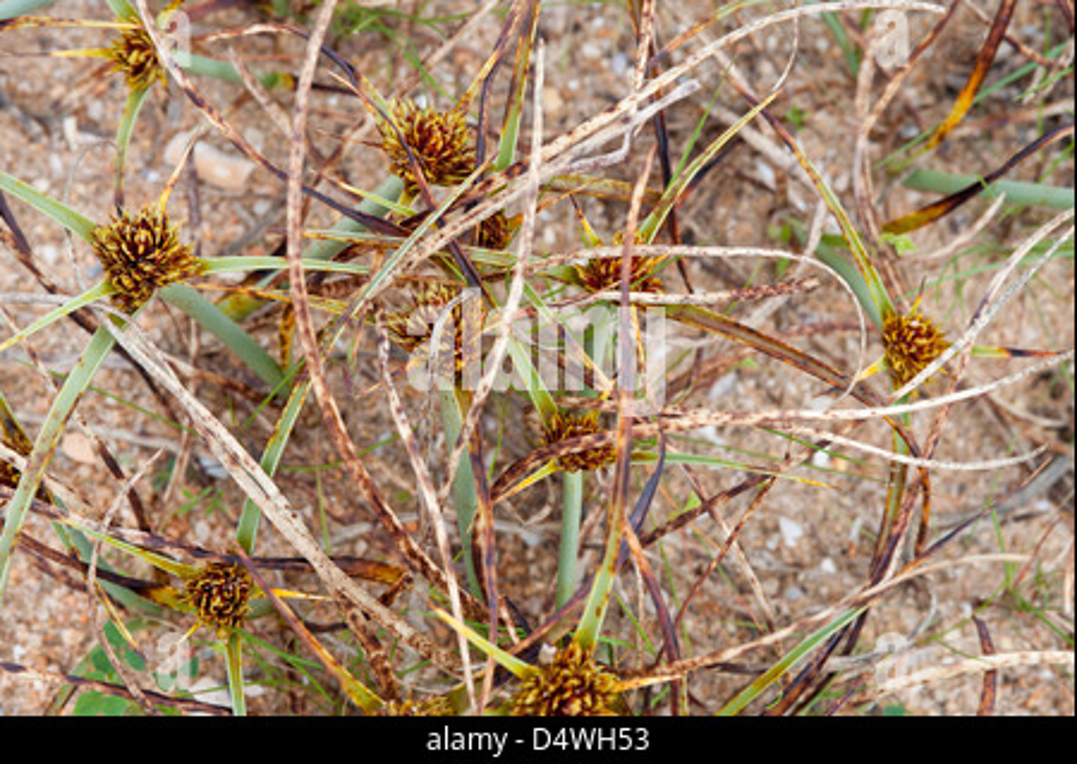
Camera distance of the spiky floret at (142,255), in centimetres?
about 21.2 centimetres
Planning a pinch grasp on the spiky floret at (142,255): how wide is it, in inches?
about 0.7 inches
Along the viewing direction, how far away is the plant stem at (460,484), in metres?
about 0.236 metres
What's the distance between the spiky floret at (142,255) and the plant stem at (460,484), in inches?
about 2.5 inches
